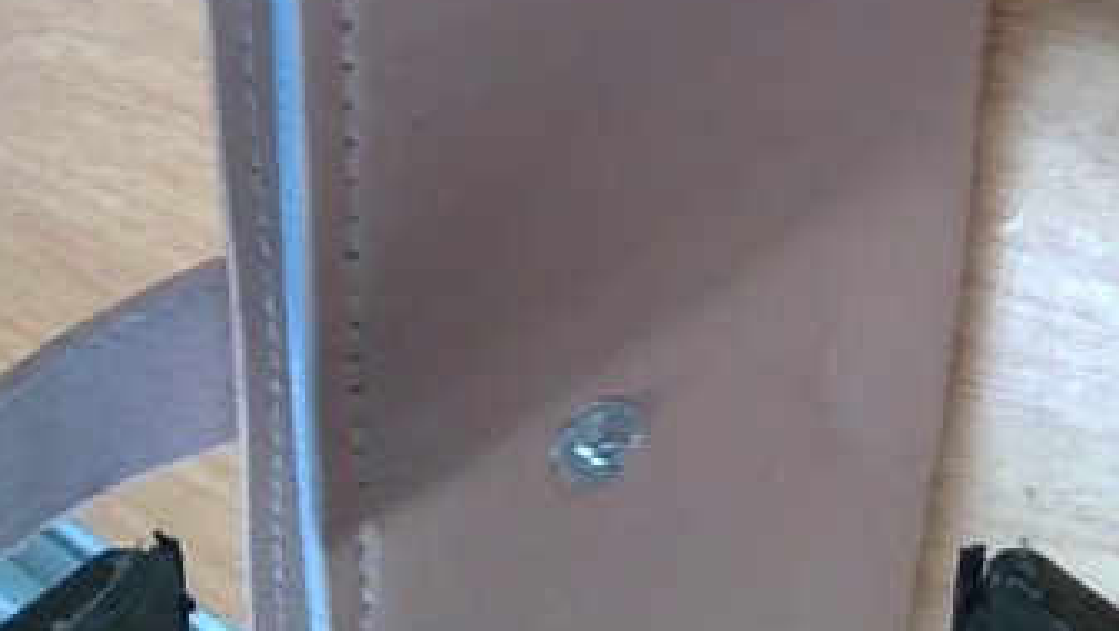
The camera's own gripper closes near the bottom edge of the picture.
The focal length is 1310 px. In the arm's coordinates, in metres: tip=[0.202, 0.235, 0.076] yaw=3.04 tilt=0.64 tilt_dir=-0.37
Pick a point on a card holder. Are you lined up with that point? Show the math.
Card holder: pixel (639, 366)
Going straight down, the gripper lands at: (822, 397)
Offset right in the image ≈ -0.010 m
Offset up in the image ≈ 0.007 m
Image right, in the arm's axes = (cos(yaw), sin(yaw)) = (cos(3.04), sin(3.04)) = (-0.995, 0.101)
Image up, in the arm's axes = (-sin(yaw), cos(yaw)) = (-0.101, -0.995)
Move = offset right * image right + offset up * image up = -0.010 * (-0.995, 0.101) + 0.007 * (-0.101, -0.995) = (0.009, -0.008) m
Target = tip + move = (0.202, 0.235) + (0.009, -0.008) = (0.211, 0.227) m
Distance to move = sqrt(0.009^2 + (-0.008)^2) = 0.012 m
Lined up (within 0.02 m)? 0.012 < 0.02, so yes
